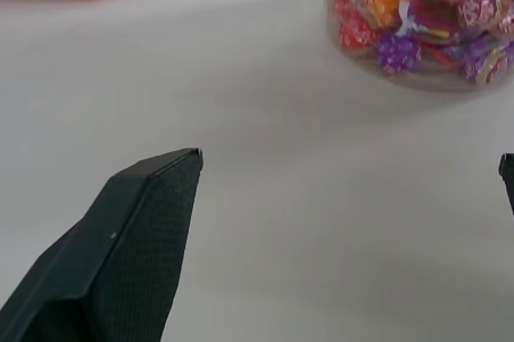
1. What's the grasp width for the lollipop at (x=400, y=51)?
The lollipop at (x=400, y=51): about 0.022 m.
